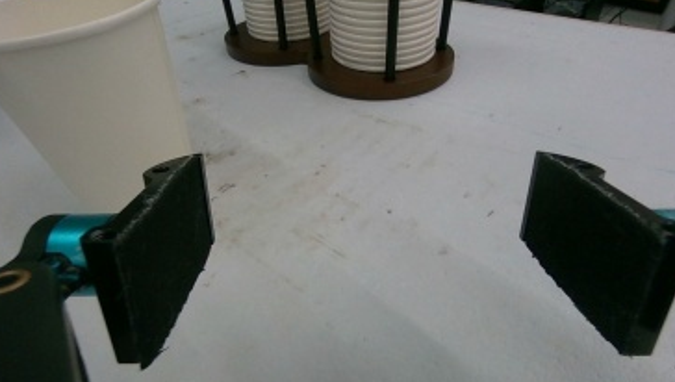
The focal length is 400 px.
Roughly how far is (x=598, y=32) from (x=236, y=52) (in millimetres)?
300

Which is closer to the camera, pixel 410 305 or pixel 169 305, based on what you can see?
pixel 169 305

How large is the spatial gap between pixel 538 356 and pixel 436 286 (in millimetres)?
40

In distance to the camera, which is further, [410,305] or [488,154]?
[488,154]

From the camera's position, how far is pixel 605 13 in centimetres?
173.8

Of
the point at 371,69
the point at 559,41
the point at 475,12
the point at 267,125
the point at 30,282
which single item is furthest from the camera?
the point at 475,12

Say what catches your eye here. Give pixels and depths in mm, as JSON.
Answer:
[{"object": "cup", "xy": [82, 91], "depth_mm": 138}]

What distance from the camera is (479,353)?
0.427 ft

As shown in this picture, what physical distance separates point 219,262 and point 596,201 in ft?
0.44

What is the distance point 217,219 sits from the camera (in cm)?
18.6

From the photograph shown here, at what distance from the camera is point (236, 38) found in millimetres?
344

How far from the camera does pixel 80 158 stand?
0.16 meters

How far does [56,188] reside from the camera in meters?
0.21

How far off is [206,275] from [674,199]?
0.20m

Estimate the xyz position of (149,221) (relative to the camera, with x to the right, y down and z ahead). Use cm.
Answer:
(-3.6, 0.6, 7.6)

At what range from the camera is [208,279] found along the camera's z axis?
16.0 centimetres

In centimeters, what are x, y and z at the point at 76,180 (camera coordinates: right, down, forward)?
(-10.7, -0.4, 16.5)

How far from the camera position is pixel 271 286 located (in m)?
0.16
